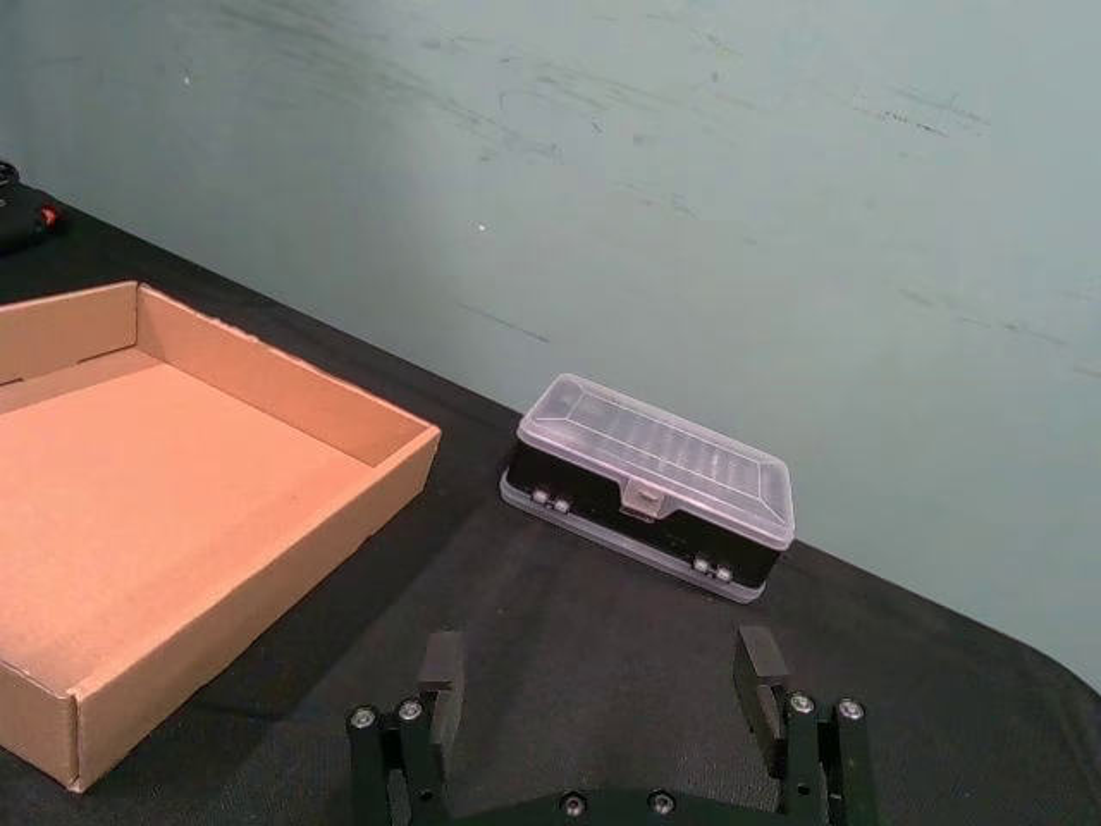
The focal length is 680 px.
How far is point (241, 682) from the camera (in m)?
0.236
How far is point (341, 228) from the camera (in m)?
0.782
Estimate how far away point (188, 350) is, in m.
0.381
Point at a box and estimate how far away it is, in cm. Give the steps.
Position in the image: (613, 468)
Edge pixels: (517, 429), (789, 543)
Size in the image = √((789 - 517)² + (543 - 429)²) = 295 px
Actual size ≈ 15.1 cm
Distance = focal length × actual size / size in the image = 680 × 15.1 / 295 = 34.8 cm
